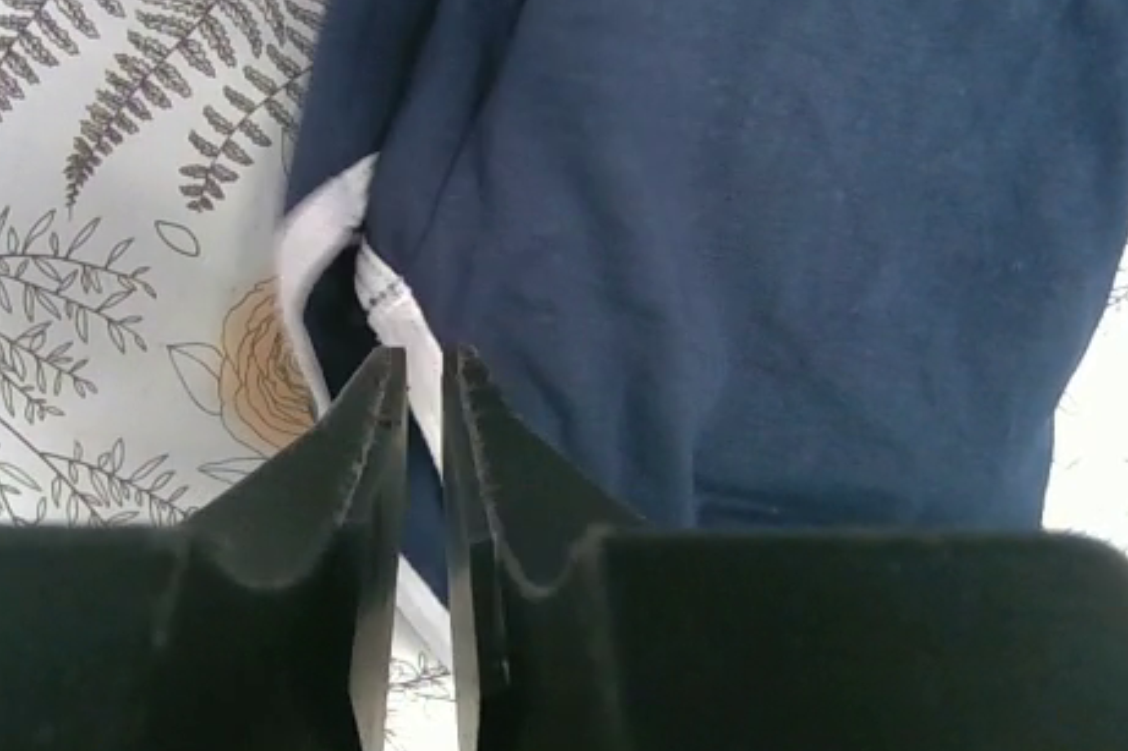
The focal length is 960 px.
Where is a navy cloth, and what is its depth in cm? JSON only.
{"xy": [764, 196], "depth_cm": 17.1}
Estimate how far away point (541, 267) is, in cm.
16.6
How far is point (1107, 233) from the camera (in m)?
0.17
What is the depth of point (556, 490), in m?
0.09
